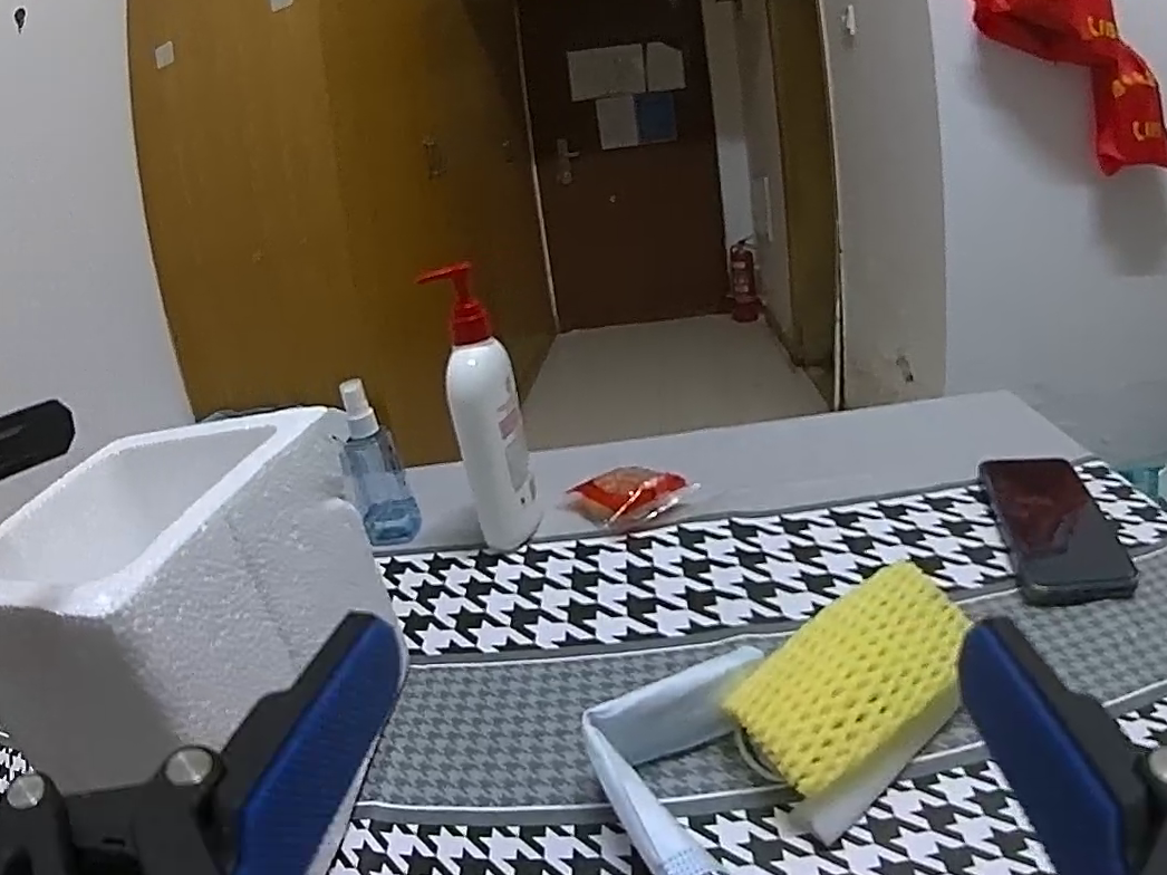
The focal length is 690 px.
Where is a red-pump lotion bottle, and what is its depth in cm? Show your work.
Position in the image: (488, 435)
Opposite edges: (453, 263), (515, 547)
Apparent size = sqrt((515 - 453)^2 + (547 - 263)^2) = 291 px
Actual size: about 20.0 cm
Distance = focal length * actual size / apparent size = 690 * 20.0 / 291 = 47.4 cm
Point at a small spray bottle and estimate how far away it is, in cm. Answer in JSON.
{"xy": [376, 486], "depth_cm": 48.2}
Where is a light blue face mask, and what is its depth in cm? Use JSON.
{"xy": [626, 782], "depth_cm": 22.9}
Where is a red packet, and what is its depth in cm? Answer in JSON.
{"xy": [633, 497], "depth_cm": 47.8}
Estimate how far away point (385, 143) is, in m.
1.566
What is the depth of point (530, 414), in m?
2.863
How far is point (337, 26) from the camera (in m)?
1.239
